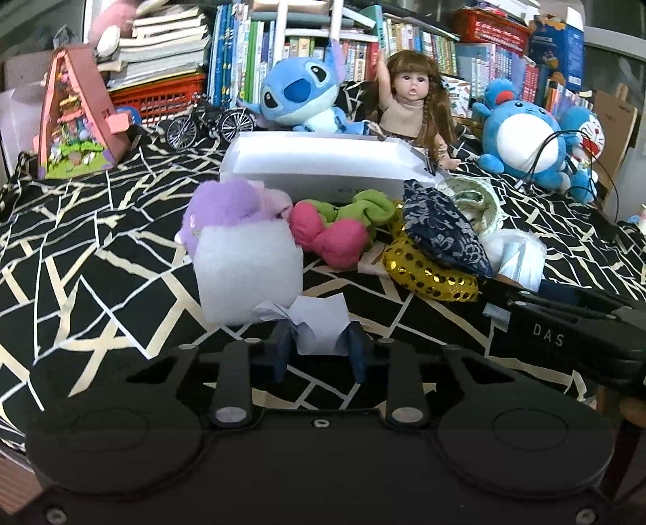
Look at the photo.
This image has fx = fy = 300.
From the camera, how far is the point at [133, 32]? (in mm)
~411 mm
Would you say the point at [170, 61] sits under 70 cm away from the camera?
yes
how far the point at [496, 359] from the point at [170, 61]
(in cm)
~67 cm
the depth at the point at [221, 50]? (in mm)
~479 mm
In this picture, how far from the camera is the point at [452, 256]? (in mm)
~191 mm
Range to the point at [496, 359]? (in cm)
~18 cm
